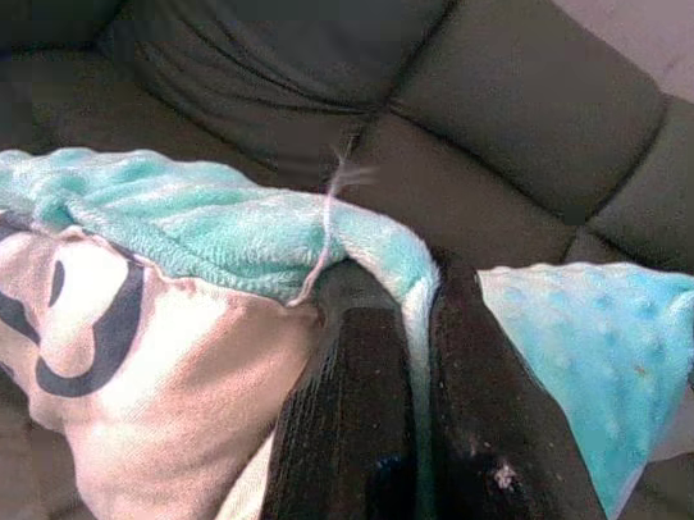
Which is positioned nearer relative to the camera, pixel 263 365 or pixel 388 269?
pixel 388 269

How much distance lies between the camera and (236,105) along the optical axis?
0.959 meters

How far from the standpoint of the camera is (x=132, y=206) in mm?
142

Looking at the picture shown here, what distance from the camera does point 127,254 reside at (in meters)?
0.130

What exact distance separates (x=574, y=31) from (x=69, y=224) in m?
1.070

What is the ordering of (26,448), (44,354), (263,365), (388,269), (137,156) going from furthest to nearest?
(26,448) → (137,156) → (44,354) → (263,365) → (388,269)

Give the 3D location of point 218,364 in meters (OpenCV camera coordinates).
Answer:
(-0.027, 0.022, 0.111)

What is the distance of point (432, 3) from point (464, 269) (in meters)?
0.995

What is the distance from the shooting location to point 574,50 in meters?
0.977

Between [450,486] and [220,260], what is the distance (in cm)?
7.1

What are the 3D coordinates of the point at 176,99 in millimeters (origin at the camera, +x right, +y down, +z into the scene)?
(-311, -293, 945)

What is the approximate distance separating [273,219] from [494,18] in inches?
39.54

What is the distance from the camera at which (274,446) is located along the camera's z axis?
0.215 feet

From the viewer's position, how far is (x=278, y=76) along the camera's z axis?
3.138ft

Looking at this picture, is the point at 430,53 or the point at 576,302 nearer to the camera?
the point at 576,302

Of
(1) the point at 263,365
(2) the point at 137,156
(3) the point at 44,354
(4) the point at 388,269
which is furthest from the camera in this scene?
(2) the point at 137,156

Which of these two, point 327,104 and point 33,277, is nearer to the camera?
point 33,277

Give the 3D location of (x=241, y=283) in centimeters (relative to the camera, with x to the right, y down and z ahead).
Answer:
(-2.2, 0.5, 10.9)

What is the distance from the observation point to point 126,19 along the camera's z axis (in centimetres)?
92.9

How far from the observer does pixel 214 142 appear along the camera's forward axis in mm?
957

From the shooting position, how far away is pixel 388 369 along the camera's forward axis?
0.068m
